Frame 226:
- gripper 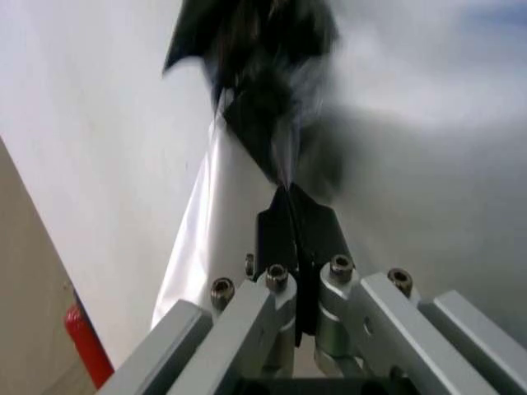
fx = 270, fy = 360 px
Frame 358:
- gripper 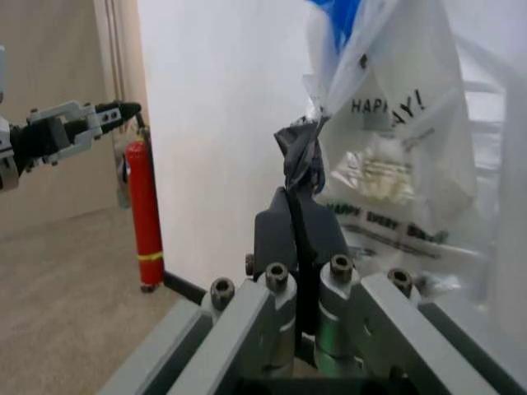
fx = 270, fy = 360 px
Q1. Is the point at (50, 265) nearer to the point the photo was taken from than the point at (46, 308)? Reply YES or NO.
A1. NO

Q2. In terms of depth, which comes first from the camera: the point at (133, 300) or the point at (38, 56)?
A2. The point at (133, 300)

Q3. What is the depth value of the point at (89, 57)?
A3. 197.6 centimetres

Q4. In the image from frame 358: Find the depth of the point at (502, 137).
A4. 35.1 centimetres

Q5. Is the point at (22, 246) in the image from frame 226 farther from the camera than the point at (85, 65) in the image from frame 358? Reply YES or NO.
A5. NO

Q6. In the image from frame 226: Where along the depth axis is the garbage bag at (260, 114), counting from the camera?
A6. 13.0 centimetres

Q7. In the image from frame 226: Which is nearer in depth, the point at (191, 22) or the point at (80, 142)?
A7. The point at (191, 22)

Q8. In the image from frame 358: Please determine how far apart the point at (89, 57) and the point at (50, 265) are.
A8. 126.5 centimetres

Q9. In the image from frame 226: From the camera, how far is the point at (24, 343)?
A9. 162.1 centimetres

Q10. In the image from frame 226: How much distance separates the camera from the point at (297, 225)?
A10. 10.9 centimetres

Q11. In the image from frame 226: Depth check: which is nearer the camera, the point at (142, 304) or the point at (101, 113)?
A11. The point at (101, 113)

